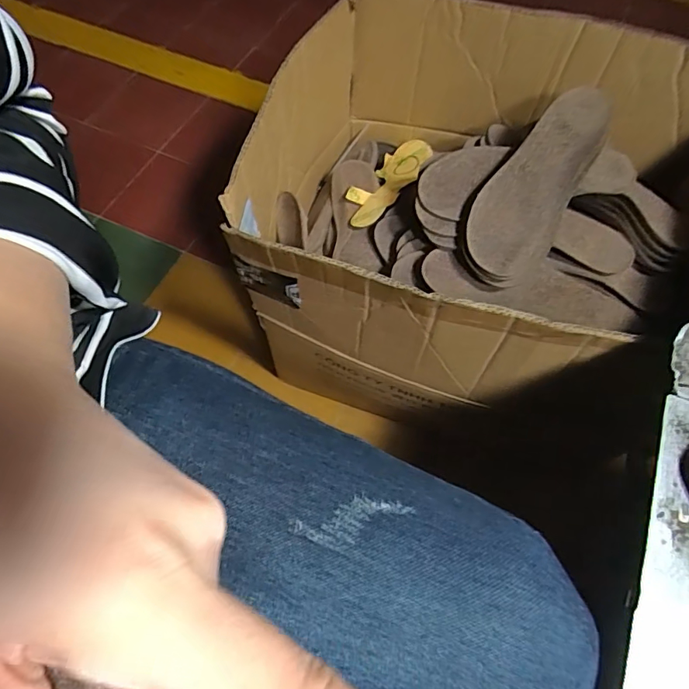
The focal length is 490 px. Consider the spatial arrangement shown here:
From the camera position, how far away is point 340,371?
2.061ft

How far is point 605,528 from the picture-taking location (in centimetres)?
69.8

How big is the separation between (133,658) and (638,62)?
0.742 metres

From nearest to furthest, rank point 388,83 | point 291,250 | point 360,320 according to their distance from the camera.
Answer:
1. point 291,250
2. point 360,320
3. point 388,83

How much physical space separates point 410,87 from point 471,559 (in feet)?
2.157

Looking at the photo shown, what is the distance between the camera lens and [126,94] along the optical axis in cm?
113.6

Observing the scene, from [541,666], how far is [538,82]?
2.176 ft

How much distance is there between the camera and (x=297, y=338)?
1.969 ft

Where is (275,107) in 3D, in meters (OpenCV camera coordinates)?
(-0.073, -0.253, 0.521)

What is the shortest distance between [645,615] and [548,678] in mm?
69

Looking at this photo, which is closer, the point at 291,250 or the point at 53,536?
the point at 53,536

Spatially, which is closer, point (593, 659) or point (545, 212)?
point (593, 659)

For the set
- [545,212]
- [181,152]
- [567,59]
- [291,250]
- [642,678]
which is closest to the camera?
[642,678]

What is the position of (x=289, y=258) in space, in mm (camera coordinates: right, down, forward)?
(-48, -75, 425)

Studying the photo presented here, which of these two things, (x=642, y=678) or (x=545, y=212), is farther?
(x=545, y=212)

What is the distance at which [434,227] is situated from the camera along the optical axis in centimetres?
55.7

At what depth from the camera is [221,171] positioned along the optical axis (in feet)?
3.441

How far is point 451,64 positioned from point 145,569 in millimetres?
720

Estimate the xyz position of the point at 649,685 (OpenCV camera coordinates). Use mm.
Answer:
(158, 176, 253)

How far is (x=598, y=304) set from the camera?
544mm

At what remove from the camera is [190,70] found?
115.0 centimetres

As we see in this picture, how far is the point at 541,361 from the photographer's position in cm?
42.9

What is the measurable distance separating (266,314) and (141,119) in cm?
77.0
